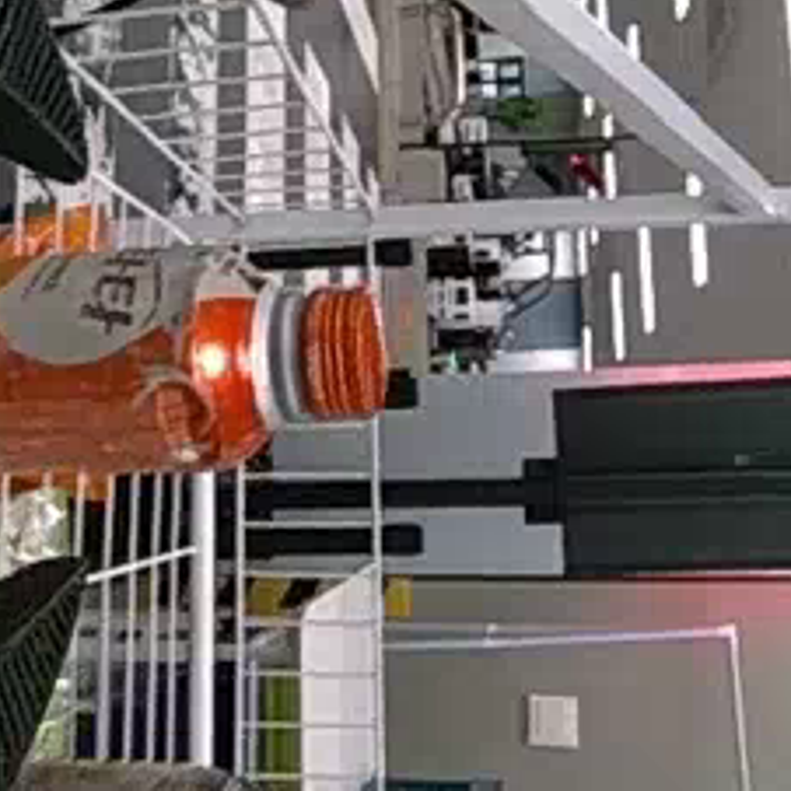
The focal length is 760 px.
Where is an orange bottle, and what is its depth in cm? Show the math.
Position in the image: (120, 362)
Edge pixels: (140, 250), (140, 467)
Span in pixels = 467 − 250 = 217 px
Actual span ≈ 5.9 cm
Depth = focal length × actual span ÷ span in pixels = 760 × 5.9 ÷ 217 = 20.7 cm
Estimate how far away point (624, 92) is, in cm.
26.4
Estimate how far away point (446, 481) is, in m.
1.27
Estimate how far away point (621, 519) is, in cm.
129.3
